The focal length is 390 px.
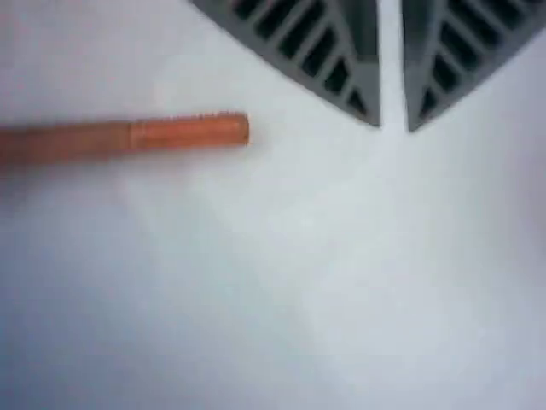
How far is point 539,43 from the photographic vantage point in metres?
0.179

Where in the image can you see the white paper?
(281,283)

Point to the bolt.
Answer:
(129, 141)
